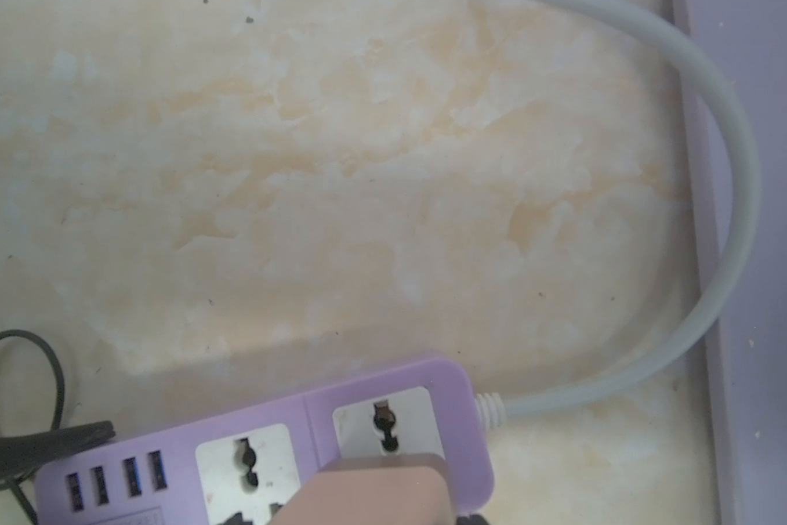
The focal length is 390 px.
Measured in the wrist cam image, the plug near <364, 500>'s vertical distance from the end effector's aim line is 8 mm up.
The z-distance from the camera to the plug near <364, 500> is 88 mm.
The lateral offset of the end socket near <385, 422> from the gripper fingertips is 9 mm to the right.
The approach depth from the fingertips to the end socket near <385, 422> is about 29 mm.
